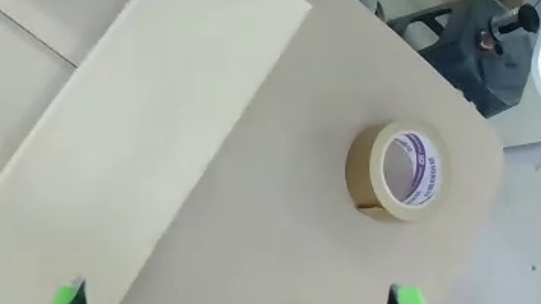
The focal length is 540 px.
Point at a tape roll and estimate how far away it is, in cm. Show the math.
Position in the image: (377, 167)
Opposite edges: (393, 218), (401, 121)
Size in pixels = √((401 − 393)² + (218 − 121)²) = 97 px
Real size ≈ 10.2 cm
Distance from the camera = focal length × real size ÷ size in pixels = 540 × 10.2 ÷ 97 = 56.8 cm
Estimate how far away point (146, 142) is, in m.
0.405
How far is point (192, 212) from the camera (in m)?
0.525
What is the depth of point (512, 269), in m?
1.690
